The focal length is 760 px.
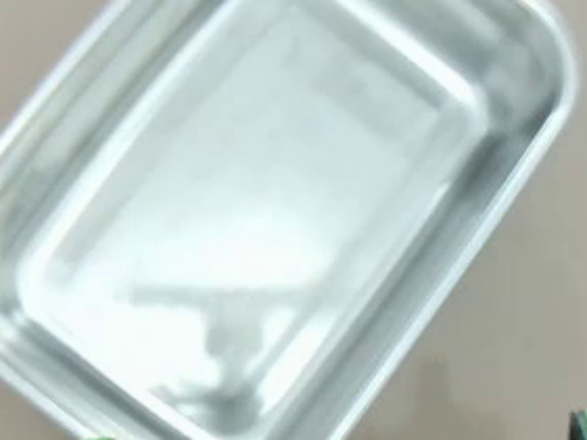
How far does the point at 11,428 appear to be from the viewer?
24.9 centimetres

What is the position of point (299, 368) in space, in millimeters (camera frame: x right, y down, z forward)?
(2, 51, 261)

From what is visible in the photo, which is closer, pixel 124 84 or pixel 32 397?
pixel 32 397

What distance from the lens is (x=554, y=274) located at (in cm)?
27.8

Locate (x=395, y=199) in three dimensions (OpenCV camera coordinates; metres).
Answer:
(0.037, -0.008, 0.277)

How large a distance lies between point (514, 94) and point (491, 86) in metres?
0.010

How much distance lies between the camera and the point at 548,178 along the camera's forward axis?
286 millimetres

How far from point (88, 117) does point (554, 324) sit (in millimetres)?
190

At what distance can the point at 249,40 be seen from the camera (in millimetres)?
284

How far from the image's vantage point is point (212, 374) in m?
0.257

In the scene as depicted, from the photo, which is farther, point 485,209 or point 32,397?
point 485,209

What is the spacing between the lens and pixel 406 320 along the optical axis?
0.238 meters

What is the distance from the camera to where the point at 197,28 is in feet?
0.931

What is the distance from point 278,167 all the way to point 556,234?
110 mm

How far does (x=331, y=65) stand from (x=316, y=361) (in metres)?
0.111

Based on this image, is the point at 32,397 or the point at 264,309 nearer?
the point at 32,397

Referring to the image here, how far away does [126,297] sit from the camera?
0.261 m

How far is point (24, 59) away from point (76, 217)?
0.067 m

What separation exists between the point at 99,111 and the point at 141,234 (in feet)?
0.160

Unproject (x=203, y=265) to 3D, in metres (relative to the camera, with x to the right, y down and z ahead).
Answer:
(-0.032, 0.016, 0.266)

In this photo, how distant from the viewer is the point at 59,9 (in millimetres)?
281
